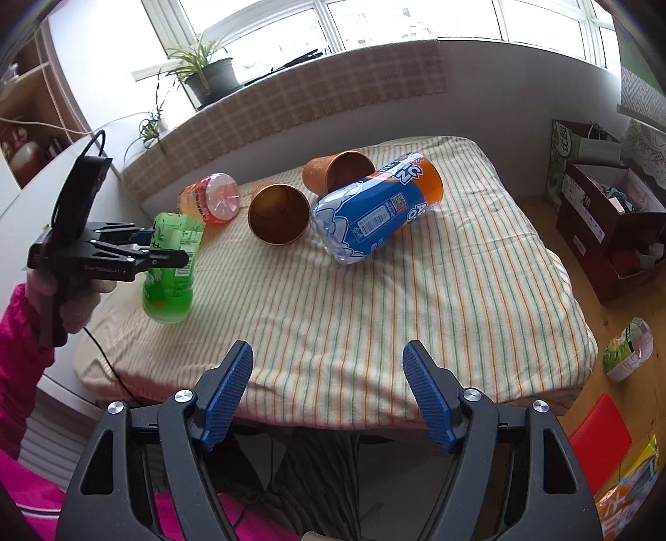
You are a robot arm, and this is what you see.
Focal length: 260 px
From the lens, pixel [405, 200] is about 215 mm away.
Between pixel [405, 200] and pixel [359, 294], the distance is 93 mm.
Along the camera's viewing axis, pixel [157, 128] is 456 mm out.
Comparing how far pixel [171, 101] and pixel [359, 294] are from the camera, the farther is pixel [171, 101].
